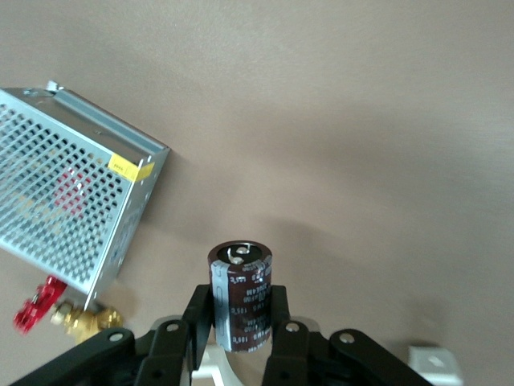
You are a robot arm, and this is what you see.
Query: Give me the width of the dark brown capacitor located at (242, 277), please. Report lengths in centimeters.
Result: 2.7 centimeters or so.
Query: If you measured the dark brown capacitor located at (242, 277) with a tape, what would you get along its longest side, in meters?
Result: 0.053 meters.
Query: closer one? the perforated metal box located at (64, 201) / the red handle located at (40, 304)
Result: The perforated metal box is in front.
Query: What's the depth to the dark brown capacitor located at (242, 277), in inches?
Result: Somewhere near 5.4 inches.
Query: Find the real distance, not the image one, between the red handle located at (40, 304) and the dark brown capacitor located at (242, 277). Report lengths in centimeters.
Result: Just about 19.7 centimeters.
